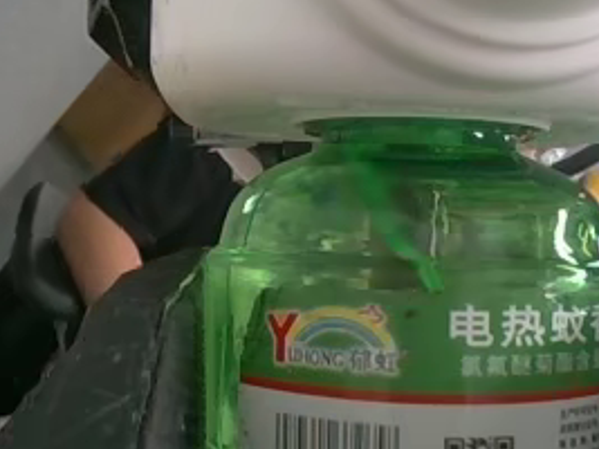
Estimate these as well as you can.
<question>Camera-to-translucent green bottle @ (418, 369) range? A rough figure will do. Write numbers in words.</question>
<answer>seventy-eight millimetres</answer>
<question>Give me the depth of the surface at (160, 308). A rough figure will do. Write numbers in words.</question>
<answer>eighty-three millimetres</answer>
<question>Please tell me the depth of the surface at (521, 355) as seen from the camera. A rough figure will do. Write numbers in words.</question>
<answer>seventy-eight millimetres</answer>
<question>What is the depth value of the surface at (277, 337)? A rough figure will do. Write numbers in words.</question>
<answer>eighty-three millimetres</answer>
<question>From where this photo was taken, how far away is the surface at (579, 268)? A rough figure will do. Write numbers in words.</question>
<answer>eighty-four millimetres</answer>
<question>Tell me the distance from the viewpoint to the surface at (436, 301). A rough figure will do. Write numbers in words.</question>
<answer>seventy-nine millimetres</answer>
